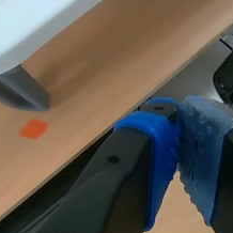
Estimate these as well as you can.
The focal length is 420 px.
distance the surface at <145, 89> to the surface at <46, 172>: 0.137 m
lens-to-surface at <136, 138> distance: 0.105 m
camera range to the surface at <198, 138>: 0.119 m
